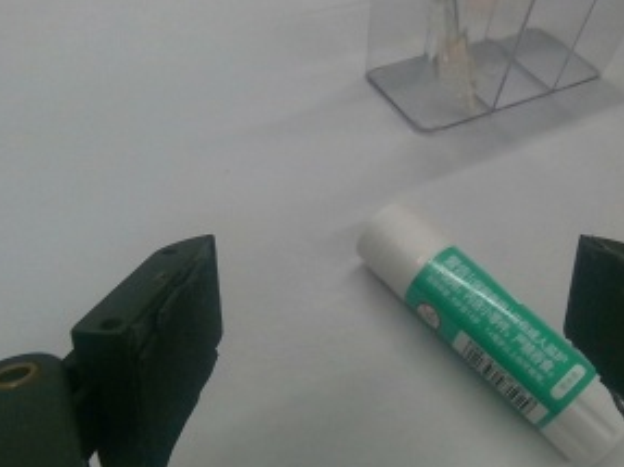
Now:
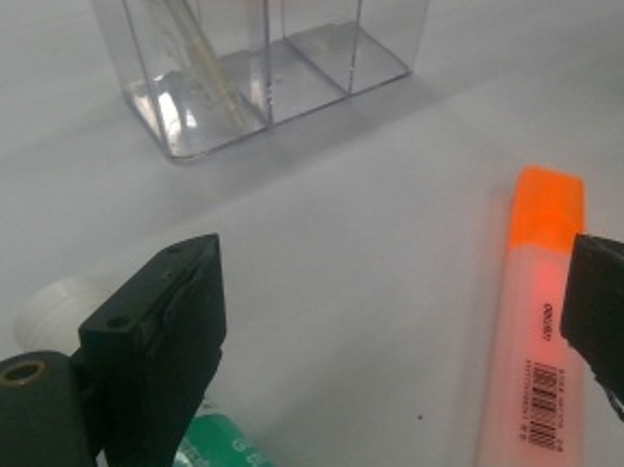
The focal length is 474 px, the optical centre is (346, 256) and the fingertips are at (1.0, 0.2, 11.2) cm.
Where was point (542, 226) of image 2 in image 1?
out of view
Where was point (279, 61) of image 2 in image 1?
[490, 60]
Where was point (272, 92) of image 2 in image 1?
[490, 84]
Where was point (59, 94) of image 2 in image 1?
[312, 74]
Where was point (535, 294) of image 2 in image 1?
out of view
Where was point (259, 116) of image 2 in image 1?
[483, 102]
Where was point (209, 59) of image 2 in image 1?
[461, 52]
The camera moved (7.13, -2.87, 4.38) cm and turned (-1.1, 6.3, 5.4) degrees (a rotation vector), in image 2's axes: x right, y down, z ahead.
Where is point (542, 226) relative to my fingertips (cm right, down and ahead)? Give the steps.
Match in image 1: out of view, so can't triangulate
Depth by eye ≈ 15.9 cm
Right of the camera = (x - centre x) * depth / focal length = (542 - 346) * 15.9 / 474 = 6.6 cm
Down from the camera = (y - centre y) * depth / focal length = (226 - 256) * 15.9 / 474 = -1.0 cm
Offset = (right, down, depth) - fingertips = (6.6, -1.0, 15.9) - (1.0, 0.2, 11.2) = (5.6, -1.2, 4.7) cm
Would the fingertips close on that exact spot? no
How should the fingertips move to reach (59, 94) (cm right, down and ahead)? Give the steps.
Match in image 1: (312, 74)
Lens distortion: small
Corrected for the turn = (312, 74) rotated by (1.1, -6.3, -5.4) degrees = (241, 67)
Parallax in x = 241 - 59 = 182 px
Pixels from centre = 241 - 346 = -105 px
Depth = (focal length * move right - pixels from centre * move ahead) / parallax = (474 * 7.13 - (-105) * 4.38) / 182 = (3379.62 - (-459.9)) / 182 = 3839.52 / 182 = 21.1 cm
Right of the camera ≈ -12.9 cm
Down from the camera ≈ -7.3 cm
Offset = (right, down, depth) - fingertips = (-12.9, -7.3, 21.1) - (1.0, 0.2, 11.2) = (-13.9, -7.5, 9.9) cm
Would the fingertips close on that exact spot? no
